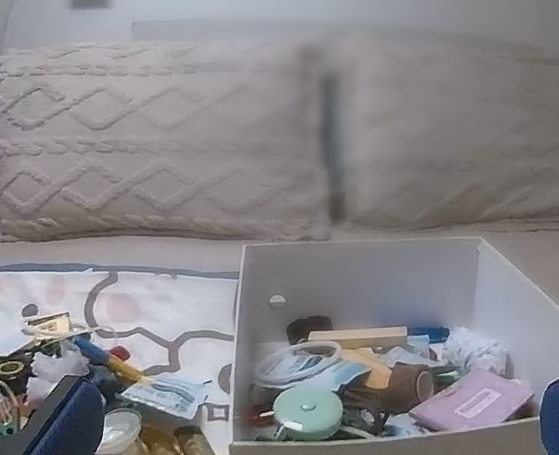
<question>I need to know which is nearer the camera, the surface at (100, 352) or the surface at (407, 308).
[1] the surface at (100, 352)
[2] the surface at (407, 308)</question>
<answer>1</answer>
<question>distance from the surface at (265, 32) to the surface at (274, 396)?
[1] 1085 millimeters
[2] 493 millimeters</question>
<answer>1</answer>
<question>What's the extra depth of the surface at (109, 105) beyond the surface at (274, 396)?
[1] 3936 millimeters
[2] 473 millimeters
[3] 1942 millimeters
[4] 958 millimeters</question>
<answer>2</answer>
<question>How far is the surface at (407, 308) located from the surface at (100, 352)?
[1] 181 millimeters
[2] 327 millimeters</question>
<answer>2</answer>
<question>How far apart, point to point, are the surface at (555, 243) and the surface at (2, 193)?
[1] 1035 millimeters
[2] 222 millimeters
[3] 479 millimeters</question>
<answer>1</answer>
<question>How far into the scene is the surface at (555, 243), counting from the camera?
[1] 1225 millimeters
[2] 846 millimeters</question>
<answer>2</answer>
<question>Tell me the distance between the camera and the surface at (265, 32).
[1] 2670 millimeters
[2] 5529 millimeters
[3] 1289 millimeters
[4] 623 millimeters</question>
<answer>3</answer>
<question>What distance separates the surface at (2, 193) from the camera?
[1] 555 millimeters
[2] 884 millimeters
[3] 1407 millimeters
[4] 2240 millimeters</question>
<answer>2</answer>
